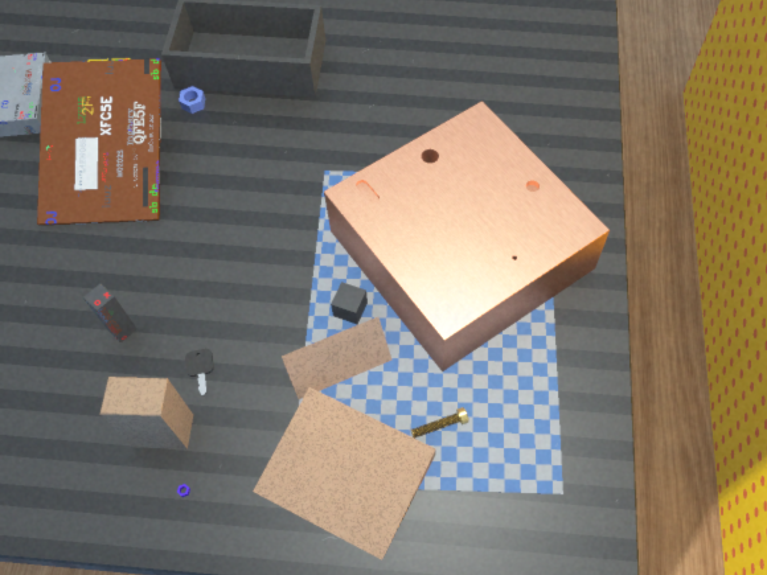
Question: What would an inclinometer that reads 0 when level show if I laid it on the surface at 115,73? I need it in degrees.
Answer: 19

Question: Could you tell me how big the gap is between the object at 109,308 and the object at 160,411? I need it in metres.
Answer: 0.079

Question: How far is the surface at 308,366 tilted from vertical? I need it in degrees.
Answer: 34

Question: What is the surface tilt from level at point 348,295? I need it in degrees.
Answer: 0

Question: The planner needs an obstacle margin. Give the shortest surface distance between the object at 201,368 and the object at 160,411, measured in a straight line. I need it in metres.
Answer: 0.020

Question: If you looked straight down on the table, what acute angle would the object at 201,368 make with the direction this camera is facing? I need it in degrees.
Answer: 7

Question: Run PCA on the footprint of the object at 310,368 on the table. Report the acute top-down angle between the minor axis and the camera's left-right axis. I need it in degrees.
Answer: 70

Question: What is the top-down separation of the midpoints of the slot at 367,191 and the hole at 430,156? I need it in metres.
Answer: 0.076

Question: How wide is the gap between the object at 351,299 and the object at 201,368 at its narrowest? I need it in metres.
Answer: 0.124

